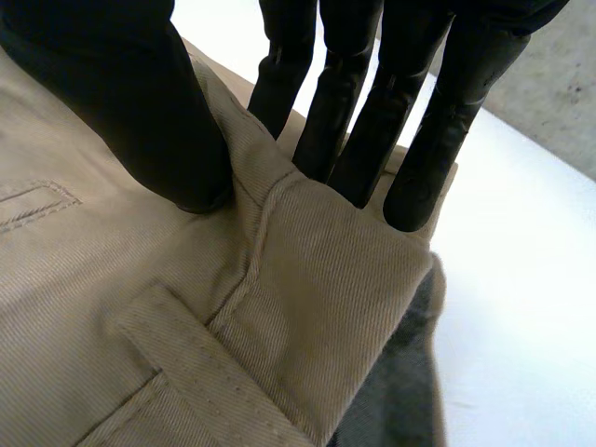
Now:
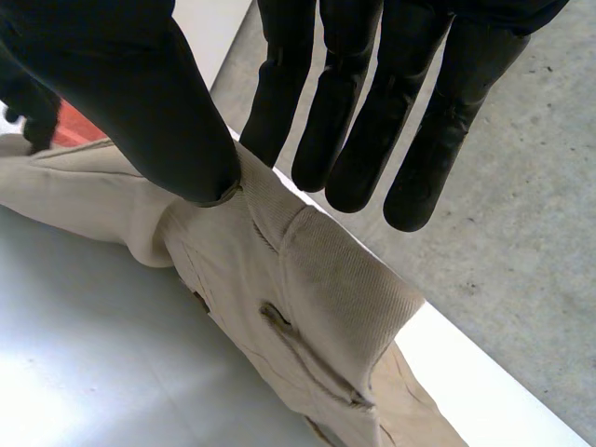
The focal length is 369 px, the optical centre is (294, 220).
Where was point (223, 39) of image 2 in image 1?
out of view
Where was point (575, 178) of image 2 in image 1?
out of view
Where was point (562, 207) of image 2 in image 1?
out of view
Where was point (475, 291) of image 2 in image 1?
[581, 98]
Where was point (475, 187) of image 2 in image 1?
out of view
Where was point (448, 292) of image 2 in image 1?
[538, 107]
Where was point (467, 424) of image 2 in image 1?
[577, 251]
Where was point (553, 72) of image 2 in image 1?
out of view
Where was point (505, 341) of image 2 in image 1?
out of view
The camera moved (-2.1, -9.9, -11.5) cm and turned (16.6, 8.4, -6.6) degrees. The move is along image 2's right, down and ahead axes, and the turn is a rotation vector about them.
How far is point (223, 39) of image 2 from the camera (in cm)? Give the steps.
Match in image 1: out of view, so can't triangulate
Depth by eye: about 89.6 cm
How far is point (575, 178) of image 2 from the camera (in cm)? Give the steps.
Match in image 1: out of view, so can't triangulate
Depth by eye: about 56.1 cm
